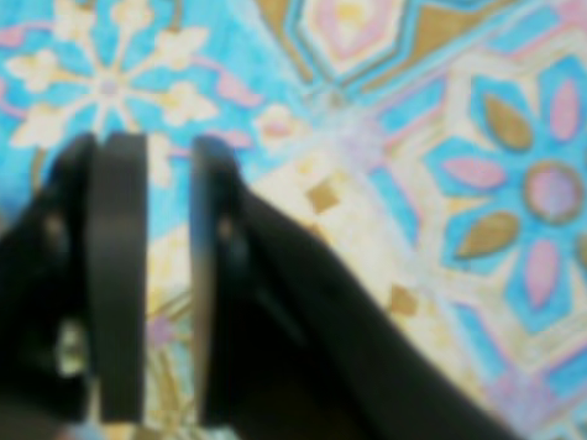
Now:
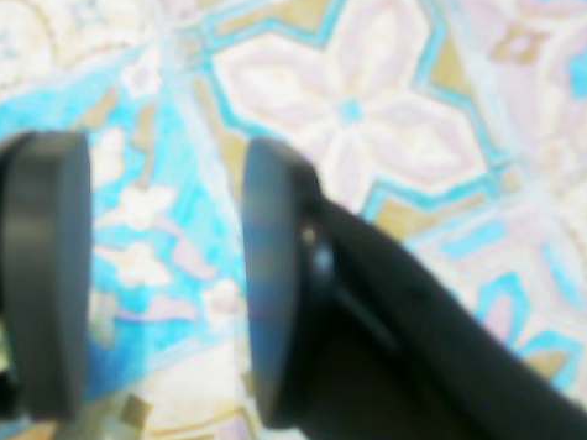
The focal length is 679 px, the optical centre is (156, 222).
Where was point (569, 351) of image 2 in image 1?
out of view
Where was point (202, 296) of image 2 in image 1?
[252, 123]
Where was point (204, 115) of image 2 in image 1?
out of view
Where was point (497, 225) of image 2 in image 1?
[543, 13]
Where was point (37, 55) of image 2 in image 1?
out of view
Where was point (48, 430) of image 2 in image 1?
hidden
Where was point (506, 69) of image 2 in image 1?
out of view
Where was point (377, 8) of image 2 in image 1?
out of view
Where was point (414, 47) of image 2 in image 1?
out of view
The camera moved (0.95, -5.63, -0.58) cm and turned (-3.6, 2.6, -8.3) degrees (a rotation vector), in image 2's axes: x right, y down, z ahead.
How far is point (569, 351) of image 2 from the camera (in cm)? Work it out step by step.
Same point in image 1: out of view, so can't triangulate
Depth ~ 19.3 cm
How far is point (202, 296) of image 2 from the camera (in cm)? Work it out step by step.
Same point in image 1: (252, 123)
Lens distortion: small
With the camera's turn undone = (252, 123) rotated by (3.6, -2.6, 8.3) degrees = (238, 93)
Parallax in y = 93 - 296 = -203 px
Pixels from centre = 93 - 222 = -129 px
Depth = (focal length * move down - pixels from centre * move ahead) / parallax = (679 * (-5.63) - (-129) * (-0.58)) / (-203) = (-3822.77 - 74.82) / (-203) = -3897.59 / (-203) = 19.2 cm
